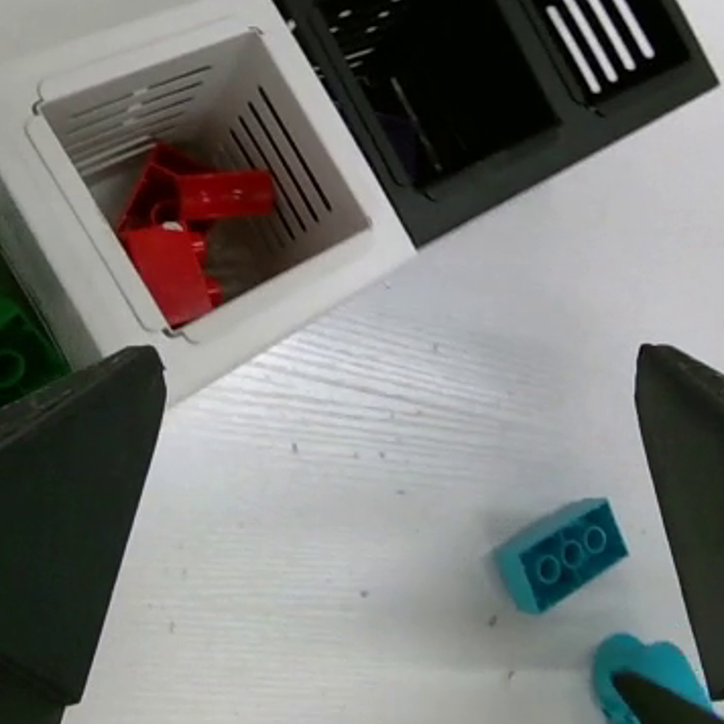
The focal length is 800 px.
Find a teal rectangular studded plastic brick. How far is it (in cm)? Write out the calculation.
Pixel: (574, 544)
Edge pixels: (540, 521), (583, 585)
Size in pixels = √((583 - 540)² + (585 - 521)²) = 77 px
Real size ≈ 3.7 cm
Distance = focal length · real size / size in pixels = 800 · 3.7 / 77 = 38.4 cm
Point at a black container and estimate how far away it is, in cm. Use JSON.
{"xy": [485, 49], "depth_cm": 32.5}
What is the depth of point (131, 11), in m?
0.377
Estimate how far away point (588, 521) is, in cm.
40.7
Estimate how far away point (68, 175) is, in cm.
21.9
